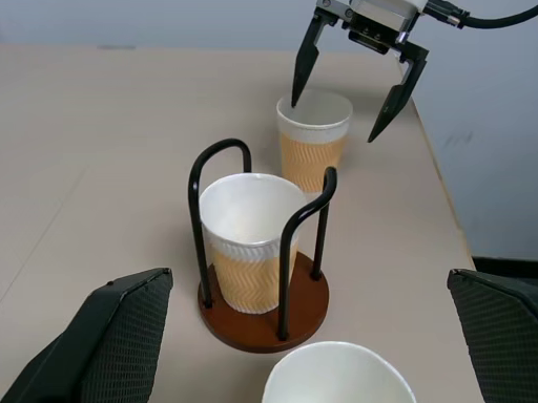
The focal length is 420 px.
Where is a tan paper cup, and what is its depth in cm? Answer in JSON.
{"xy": [312, 128], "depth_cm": 37.3}
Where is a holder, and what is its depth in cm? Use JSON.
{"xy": [272, 332], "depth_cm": 30.4}
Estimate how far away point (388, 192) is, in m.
0.428
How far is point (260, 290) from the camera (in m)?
0.288
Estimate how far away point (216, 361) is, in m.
0.302
